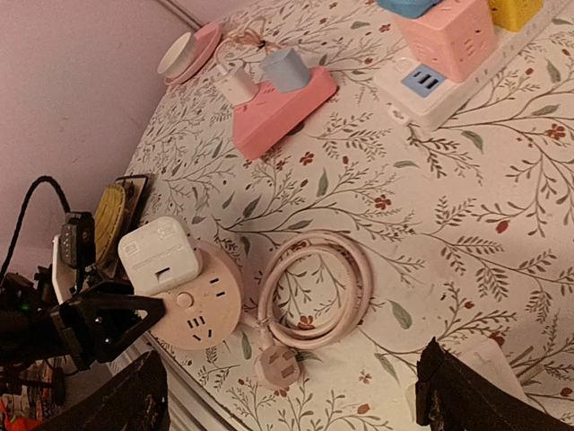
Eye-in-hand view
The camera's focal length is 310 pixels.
Suppose the round pink power strip stays put and the gripper edges right from the camera's view. Does the gap between them shrink?
Answer:
no
In the camera's image, would moving the pink socket block located at 451,39 straight to the left head it toward the white square adapter?
Answer:
yes
A shout from the camera bounces off each object. Which of the pink socket block located at 451,39 or the round pink power strip sends its echo back slower?
Answer:
the round pink power strip
Which side of the white square adapter, left or right in the camera view, faces away from the pink socket block located at 451,39?
Answer:
left
If pixel rows were numbered from the bottom of the photo upward, which of the pink socket block located at 451,39 or the round pink power strip would sit on a lower-numbered row?
Answer:
the round pink power strip
Sweeping your gaze up the frame from its lower edge, which would you notice first, the pink socket block located at 451,39 or the round pink power strip?
Answer:
the round pink power strip
